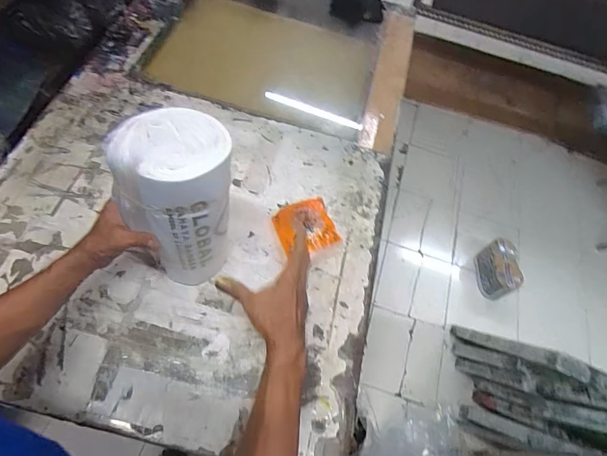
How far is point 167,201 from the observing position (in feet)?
1.47

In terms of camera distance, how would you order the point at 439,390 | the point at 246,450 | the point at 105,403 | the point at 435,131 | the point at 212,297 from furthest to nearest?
1. the point at 435,131
2. the point at 439,390
3. the point at 212,297
4. the point at 105,403
5. the point at 246,450

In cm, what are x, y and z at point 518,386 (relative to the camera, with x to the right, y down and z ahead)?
(58.7, 43.2, 104.6)

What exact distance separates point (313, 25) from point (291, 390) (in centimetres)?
100.8

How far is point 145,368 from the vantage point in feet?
1.88

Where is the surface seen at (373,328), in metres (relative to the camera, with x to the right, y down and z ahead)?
(0.277, 0.398, 1.517)

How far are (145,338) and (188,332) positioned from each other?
0.207 ft

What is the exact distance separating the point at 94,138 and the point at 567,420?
115.2cm

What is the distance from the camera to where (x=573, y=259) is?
1.72 m

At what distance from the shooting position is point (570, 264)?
67.52 inches

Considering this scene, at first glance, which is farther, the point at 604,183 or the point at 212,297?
the point at 604,183

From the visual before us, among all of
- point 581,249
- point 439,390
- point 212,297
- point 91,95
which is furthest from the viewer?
point 581,249

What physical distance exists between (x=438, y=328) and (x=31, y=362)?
134.9cm

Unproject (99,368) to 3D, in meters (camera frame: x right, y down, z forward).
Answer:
(-0.299, 0.205, 0.561)

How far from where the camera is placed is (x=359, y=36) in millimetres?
1076

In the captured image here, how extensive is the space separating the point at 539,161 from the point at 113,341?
2.13 m

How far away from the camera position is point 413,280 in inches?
63.04

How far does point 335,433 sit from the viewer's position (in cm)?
57.0

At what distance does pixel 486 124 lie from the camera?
212.9 cm

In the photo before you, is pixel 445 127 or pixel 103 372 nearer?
pixel 103 372

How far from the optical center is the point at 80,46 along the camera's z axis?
92.0cm

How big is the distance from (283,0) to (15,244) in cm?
91.6

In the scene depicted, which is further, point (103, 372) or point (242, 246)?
point (242, 246)
